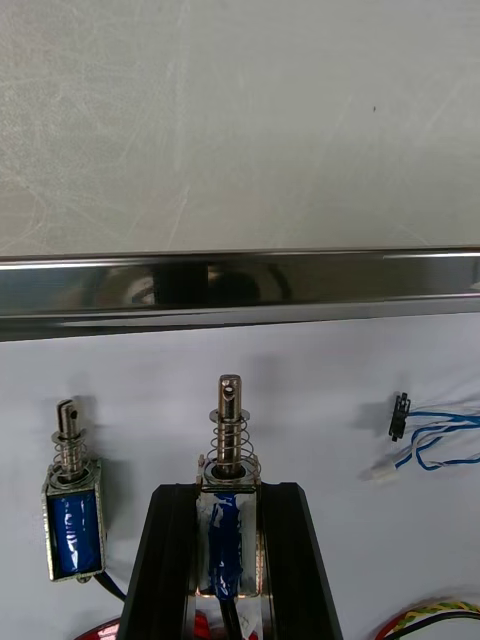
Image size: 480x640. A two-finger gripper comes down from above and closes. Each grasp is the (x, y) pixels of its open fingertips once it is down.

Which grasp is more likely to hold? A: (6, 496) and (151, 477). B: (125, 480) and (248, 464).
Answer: A

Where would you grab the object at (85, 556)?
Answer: [[12, 481], [142, 471]]

